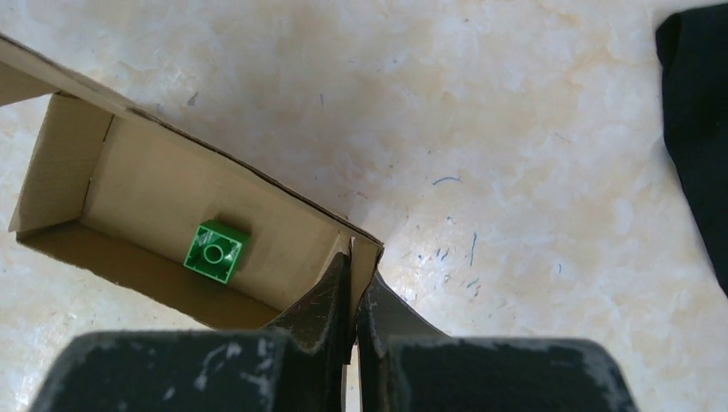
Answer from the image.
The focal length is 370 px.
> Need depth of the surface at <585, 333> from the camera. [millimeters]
I'd say 279 mm.
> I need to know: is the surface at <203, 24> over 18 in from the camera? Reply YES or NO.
NO
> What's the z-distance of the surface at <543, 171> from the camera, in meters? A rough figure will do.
It's 0.26 m away.
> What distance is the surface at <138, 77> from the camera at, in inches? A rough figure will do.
Around 10 in.
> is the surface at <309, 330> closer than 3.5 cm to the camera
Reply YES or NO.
NO
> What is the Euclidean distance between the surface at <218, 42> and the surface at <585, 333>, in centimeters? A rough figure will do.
That's roughly 34 cm.
